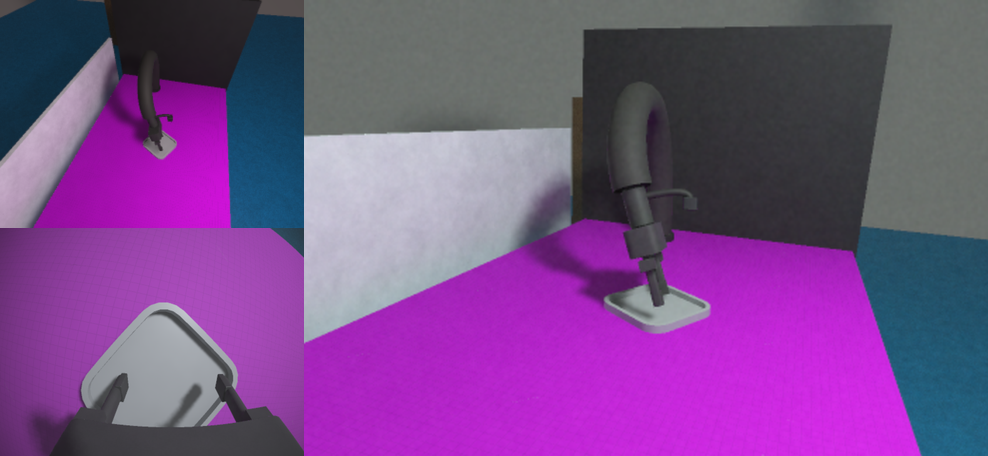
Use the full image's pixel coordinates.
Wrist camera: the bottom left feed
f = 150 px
In three-dimensional space, how far apart are point [192, 305] and the tray at [161, 371]? (in millimetres) Just the number. -> 92
What depth does the camera see the tray at [161, 371] at? (in millimetres) Just the number. -> 180
I want to know how far point [99, 240] is from the camera. (in millimetres) Just the number. -> 178
Give me the range from the camera to point [192, 305]. (in millimetres) Just the number. -> 190
What is the distance between the camera and point [186, 373]? (in millimetres) Just the number. -> 183
From where this photo was taken, how far away is point [215, 382]? (in millimetres) Just the number. -> 188
Camera distance of point [135, 259]? (in millimetres) Just the number. -> 183
